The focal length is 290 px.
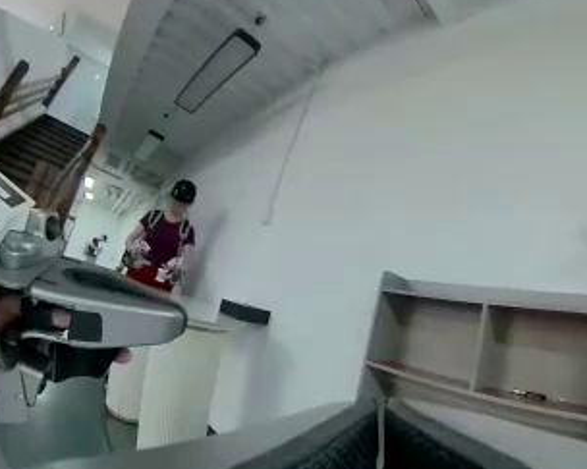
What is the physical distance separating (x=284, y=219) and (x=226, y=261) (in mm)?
645

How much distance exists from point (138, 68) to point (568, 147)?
142.09 inches

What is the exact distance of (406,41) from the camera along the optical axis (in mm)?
1454

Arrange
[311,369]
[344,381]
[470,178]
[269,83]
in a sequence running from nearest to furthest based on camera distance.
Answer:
[470,178] < [344,381] < [311,369] < [269,83]

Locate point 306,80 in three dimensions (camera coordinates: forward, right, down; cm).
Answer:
(227.2, 5.5, -125.5)

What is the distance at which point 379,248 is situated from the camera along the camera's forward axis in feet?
3.470

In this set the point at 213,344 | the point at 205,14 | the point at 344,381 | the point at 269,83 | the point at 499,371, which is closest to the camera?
the point at 499,371

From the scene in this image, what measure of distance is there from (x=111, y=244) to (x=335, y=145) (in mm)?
6452

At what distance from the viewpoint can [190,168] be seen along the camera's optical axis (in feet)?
13.751

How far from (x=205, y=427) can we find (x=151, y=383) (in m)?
0.302

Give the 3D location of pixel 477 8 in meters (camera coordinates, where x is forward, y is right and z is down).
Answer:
(1.119, 0.875, -1.233)

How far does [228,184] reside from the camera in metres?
2.620

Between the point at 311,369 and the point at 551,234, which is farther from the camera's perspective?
the point at 311,369

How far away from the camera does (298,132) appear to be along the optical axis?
77.36 inches

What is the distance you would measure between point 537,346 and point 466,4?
175.0 centimetres

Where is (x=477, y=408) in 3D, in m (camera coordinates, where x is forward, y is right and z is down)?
(0.580, 0.457, 0.462)

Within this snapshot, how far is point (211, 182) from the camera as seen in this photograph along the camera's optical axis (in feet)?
10.102

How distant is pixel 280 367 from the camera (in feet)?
4.178

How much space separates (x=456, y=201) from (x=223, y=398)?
1.602 m

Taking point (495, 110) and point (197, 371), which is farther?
point (197, 371)

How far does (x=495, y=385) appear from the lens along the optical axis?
0.576 meters

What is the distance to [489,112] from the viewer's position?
86.8 cm

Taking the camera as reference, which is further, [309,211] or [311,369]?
[309,211]
